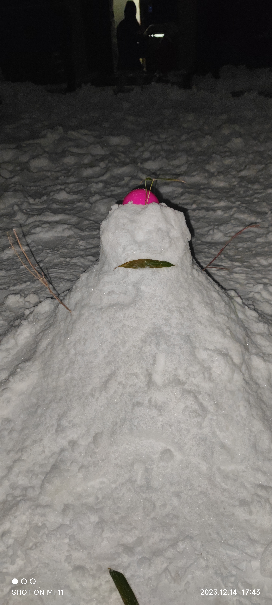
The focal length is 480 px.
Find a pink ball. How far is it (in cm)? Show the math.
Position in the image: (140, 197)
Opposite edges: (124, 197), (157, 198)
Size in pixels = √((157 - 124)² + (198 - 197)²) = 33 px
True size ≈ 5.0 cm
Depth = focal length × true size / size in pixels = 480 × 5.0 / 33 = 72.7 cm
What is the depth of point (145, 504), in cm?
66.2
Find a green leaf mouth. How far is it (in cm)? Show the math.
Position in the image: (145, 264)
Opposite edges: (114, 267), (174, 265)
Size in pixels = √((174 - 114)² + (267 - 265)²) = 60 px
True size ≈ 8.6 cm
Depth = focal length × true size / size in pixels = 480 × 8.6 / 60 = 68.8 cm
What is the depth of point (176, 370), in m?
0.696
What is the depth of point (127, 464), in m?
0.679
